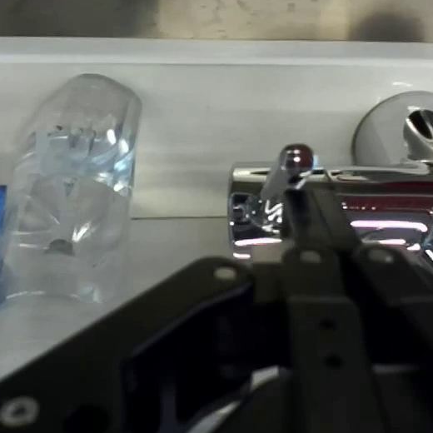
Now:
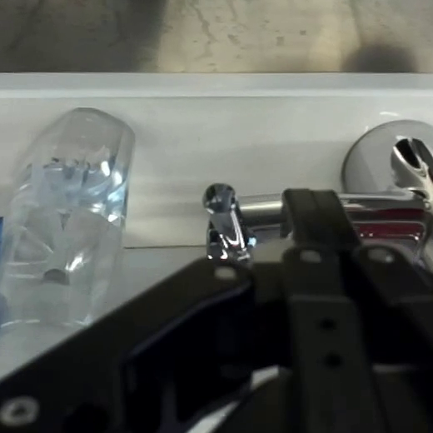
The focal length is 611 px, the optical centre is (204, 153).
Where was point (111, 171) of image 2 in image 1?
[118, 140]
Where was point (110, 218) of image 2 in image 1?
[116, 188]
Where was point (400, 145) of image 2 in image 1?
[412, 116]
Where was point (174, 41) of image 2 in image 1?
[181, 6]
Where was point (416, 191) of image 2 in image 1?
[430, 164]
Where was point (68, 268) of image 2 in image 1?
[74, 238]
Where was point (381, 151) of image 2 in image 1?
[394, 123]
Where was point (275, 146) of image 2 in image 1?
[284, 116]
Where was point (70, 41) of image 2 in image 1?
[74, 5]
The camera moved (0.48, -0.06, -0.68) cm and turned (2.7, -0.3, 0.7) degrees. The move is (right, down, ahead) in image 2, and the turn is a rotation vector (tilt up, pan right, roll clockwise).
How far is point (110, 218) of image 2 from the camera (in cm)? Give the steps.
Match in image 1: (116, 188)
Lens distortion: small
Without the rotation = (116, 188) rotated by (-2.7, 0.3, -0.7) degrees = (120, 218)
Disparity in x = 120 − 110 = 10 px
Pixels from centre = 120 − 204 = -84 px
Depth = (focal length × move right − pixels from centre × move ahead) / disparity = (611 × 0.48 − (-84) × (-0.68)) / 10 = (293.28 − 57.12) / 10 = 236.16 / 10 = 23.6 cm
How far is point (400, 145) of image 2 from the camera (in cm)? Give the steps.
Match in image 1: (412, 116)
Lens distortion: small
Without the rotation = (412, 116) rotated by (-2.7, 0.3, -0.7) degrees = (415, 142)
Disparity in x = 415 − 400 = 15 px
Pixels from centre = 415 − 204 = 211 px
Depth = (focal length × move right − pixels from centre × move ahead) / disparity = (611 × 0.48 − 211 × (-0.68)) / 15 = (293.28 − (-143.48)) / 15 = 436.76 / 15 = 29.1 cm
